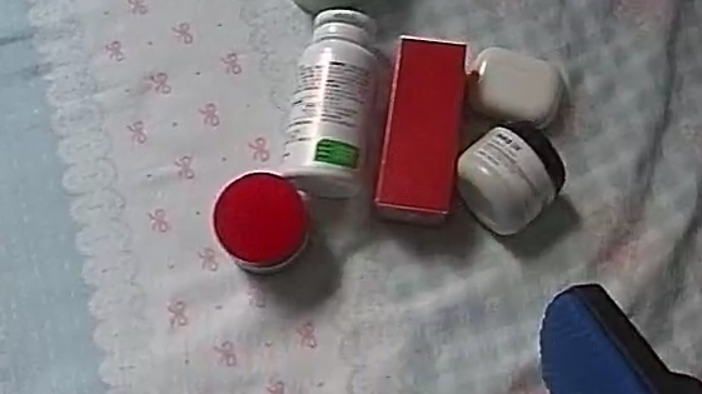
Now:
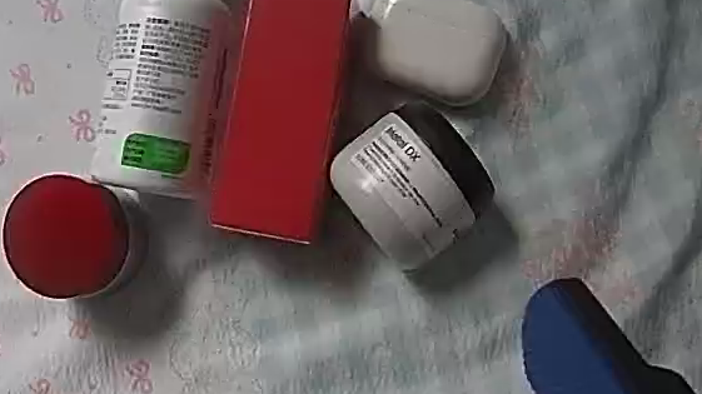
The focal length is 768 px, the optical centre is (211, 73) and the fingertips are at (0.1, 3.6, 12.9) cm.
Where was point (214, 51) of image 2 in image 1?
[371, 88]
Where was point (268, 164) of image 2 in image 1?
[416, 161]
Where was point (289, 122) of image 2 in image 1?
[430, 132]
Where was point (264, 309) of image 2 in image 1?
[403, 276]
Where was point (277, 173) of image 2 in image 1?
[422, 167]
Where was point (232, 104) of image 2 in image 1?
[388, 121]
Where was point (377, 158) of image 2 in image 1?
[493, 151]
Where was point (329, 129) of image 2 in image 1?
[455, 137]
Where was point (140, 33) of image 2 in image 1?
[324, 72]
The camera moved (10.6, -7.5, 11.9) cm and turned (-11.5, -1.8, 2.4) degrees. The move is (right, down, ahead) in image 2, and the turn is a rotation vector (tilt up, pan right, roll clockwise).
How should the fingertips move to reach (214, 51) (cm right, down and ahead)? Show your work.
Match in image 1: (371, 88)
Lens distortion: small
Without the rotation = (371, 88) rotated by (11.5, 1.8, -2.4) degrees = (397, -76)
Parallax in x = 397 − 214 = 183 px
Pixels from centre = 397 − 211 = 186 px
Depth = (focal length × move right − pixels from centre × move ahead) / parallax = (768 × 10.6 − 186 × 11.9) / 183 = (8140.8 − 2213.4) / 183 = 5927.4 / 183 = 32.4 cm
Right of the camera = (x − centre x) × depth / focal length = (214 − 211) × 32.4 / 768 = 0.1 cm
Down from the camera = (y − centre y) × depth / focal length = (51 − 73) × 32.4 / 768 = -0.9 cm
Offset = (right, down, depth) − fingertips = (0.1, -0.9, 32.4) − (0.1, 3.6, 12.9) = (0.0, -4.5, 19.5) cm
Between the fingers? no
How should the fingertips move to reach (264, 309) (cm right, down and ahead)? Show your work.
Match in image 1: (403, 276)
Lens distortion: small
Without the rotation = (403, 276) rotated by (11.5, 1.8, -2.4) degrees = (428, 110)
Parallax in y = 110 − 309 = -199 px
Pixels from centre = 110 − 73 = 37 px
Depth = (focal length × move down − pixels from centre × move ahead) / parallax = (768 × (-7.5) − 37 × 11.9) / (-199) = (-5760 − 440.3) / (-199) = -6200.3 / (-199) = 31.2 cm
Right of the camera ≈ 2.2 cm
Down from the camera ≈ 9.9 cm
Offset = (right, down, depth) − fingertips = (2.2, 9.9, 31.2) − (0.1, 3.6, 12.9) = (2.1, 6.3, 18.3) cm
Between the fingers? no
